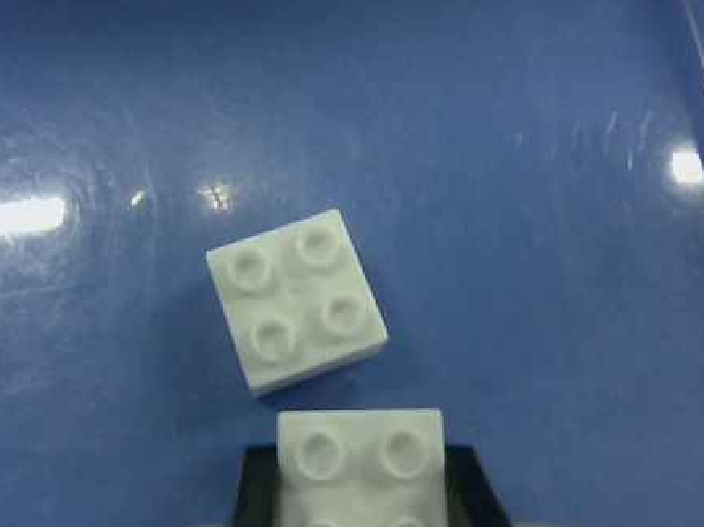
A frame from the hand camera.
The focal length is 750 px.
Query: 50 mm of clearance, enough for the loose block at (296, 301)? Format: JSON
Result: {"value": true}
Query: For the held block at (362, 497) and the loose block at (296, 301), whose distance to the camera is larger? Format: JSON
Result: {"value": "loose block"}
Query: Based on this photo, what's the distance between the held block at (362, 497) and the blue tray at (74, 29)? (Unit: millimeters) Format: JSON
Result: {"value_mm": 146}
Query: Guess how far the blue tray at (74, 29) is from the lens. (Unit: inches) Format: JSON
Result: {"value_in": 8.2}
